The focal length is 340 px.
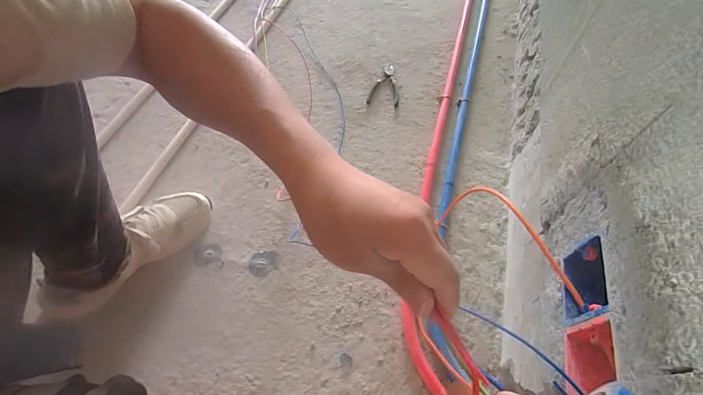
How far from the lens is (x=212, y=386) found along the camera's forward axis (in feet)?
1.698

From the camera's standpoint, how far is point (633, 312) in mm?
265

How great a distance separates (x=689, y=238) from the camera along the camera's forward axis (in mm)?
231

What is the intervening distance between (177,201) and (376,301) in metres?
0.423

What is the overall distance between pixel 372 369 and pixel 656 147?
0.453 metres

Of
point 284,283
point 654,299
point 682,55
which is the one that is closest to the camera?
point 654,299

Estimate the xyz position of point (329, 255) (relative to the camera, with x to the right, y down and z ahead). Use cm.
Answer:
(-1.5, 4.1, 23.4)

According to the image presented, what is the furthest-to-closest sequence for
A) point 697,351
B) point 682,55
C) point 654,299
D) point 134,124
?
1. point 134,124
2. point 682,55
3. point 654,299
4. point 697,351

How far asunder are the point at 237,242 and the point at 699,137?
2.085 ft

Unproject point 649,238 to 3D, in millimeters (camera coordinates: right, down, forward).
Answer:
(236, 33, 266)

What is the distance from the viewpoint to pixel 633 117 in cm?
32.6

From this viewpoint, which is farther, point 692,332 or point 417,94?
point 417,94

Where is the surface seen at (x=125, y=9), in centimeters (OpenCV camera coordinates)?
(-17.6, -14.6, 26.1)

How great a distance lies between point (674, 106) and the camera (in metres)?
0.274

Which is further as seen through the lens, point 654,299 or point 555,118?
point 555,118

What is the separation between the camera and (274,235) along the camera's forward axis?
25.94 inches

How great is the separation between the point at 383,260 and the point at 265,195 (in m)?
0.534

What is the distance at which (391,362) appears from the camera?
529 millimetres

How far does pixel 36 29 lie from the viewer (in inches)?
8.25

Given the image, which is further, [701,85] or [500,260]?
[500,260]

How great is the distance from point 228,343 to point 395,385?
0.901ft

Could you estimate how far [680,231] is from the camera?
23.9 cm
